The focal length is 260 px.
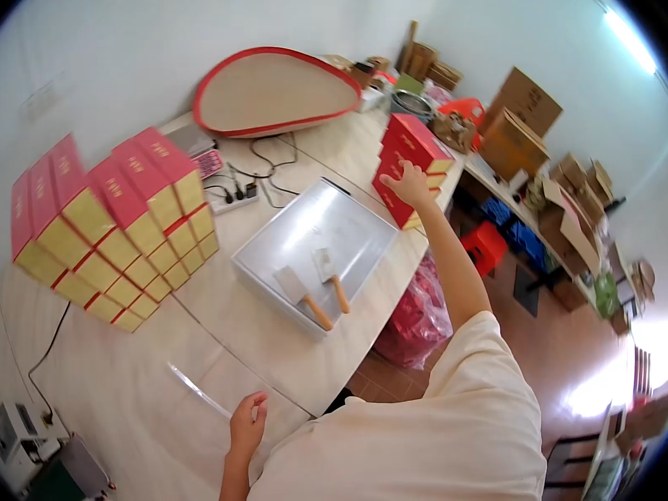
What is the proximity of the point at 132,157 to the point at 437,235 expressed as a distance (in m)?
0.659

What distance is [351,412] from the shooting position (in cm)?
33.2

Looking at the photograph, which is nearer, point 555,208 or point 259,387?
point 259,387

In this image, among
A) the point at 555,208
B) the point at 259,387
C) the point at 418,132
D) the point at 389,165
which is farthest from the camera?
the point at 555,208

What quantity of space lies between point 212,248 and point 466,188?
197.8cm

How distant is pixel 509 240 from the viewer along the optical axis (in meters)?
2.183

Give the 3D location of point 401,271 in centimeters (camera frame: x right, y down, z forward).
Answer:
(23.8, 7.3, 88.3)

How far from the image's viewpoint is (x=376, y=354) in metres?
1.395

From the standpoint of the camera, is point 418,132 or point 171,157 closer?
point 171,157

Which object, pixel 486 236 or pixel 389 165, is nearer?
pixel 389 165

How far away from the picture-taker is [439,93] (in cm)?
189.5

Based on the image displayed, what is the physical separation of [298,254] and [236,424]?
44.2cm

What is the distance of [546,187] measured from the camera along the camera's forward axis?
1.203 metres

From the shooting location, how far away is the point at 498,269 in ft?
6.870

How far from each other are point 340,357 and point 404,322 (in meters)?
0.501

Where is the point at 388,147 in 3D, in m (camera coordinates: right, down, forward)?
(0.207, -0.383, 0.893)

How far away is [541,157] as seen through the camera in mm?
1139

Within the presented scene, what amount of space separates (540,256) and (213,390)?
9.865 feet

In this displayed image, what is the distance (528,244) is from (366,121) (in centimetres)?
215.1

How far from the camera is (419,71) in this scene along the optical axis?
2.694 m

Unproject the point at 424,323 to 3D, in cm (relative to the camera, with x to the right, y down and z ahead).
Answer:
(39.1, 31.2, 102.3)

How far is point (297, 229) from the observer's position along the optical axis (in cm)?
71.7

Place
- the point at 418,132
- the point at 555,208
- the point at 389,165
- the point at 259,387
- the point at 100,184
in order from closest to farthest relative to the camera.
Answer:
1. the point at 100,184
2. the point at 259,387
3. the point at 418,132
4. the point at 389,165
5. the point at 555,208
